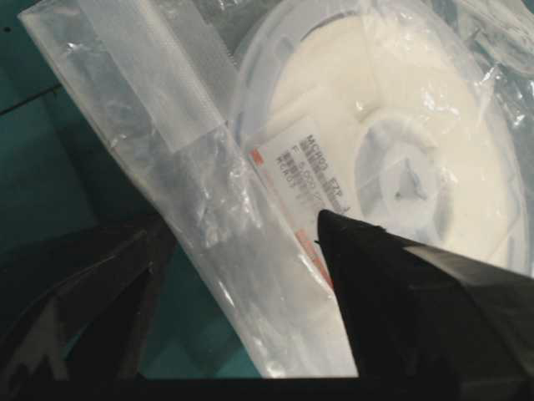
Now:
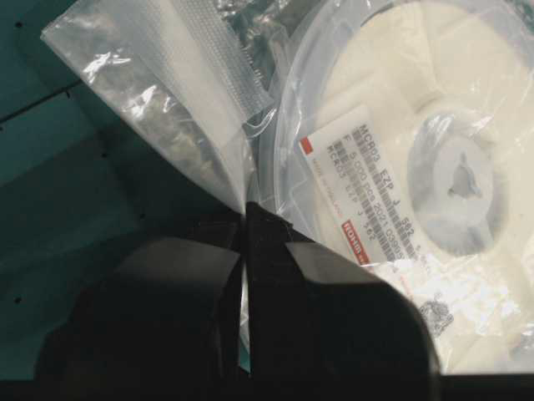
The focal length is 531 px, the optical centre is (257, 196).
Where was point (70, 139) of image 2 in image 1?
[42, 143]
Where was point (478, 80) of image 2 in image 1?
[417, 95]
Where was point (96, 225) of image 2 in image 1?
[67, 224]
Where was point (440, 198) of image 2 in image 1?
[388, 203]
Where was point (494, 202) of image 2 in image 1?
[437, 206]
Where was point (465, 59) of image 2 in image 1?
[404, 76]
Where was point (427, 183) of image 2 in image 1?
[375, 187]
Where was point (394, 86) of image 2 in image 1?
[341, 98]
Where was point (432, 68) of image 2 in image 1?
[375, 83]
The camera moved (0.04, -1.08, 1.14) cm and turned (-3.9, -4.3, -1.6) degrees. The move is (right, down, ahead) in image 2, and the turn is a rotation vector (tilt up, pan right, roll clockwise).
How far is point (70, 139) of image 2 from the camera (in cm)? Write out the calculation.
In image 1: (42, 143)
Lens distortion: small
Corrected for the turn = (42, 143) rotated by (3.9, 4.3, 1.6) degrees = (87, 103)
Parallax in y = 103 − 139 = -36 px
Pixels from centre = 103 − 196 = -93 px
Depth = (focal length × move down − pixels from centre × move ahead) / parallax = (531 × (-1.08) − (-93) × 1.14) / (-36) = (-573.48 − (-106.02)) / (-36) = -467.46 / (-36) = 13.0 cm
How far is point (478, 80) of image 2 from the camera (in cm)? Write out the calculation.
In image 1: (417, 95)
Lens distortion: small
Corrected for the turn = (417, 95) rotated by (3.9, 4.3, 1.6) degrees = (468, 59)
Parallax in y = 59 − 80 = -21 px
Pixels from centre = 59 − 196 = -137 px
Depth = (focal length × move down − pixels from centre × move ahead) / parallax = (531 × (-1.08) − (-137) × 1.14) / (-21) = (-573.48 − (-156.18)) / (-21) = -417.3 / (-21) = 19.9 cm
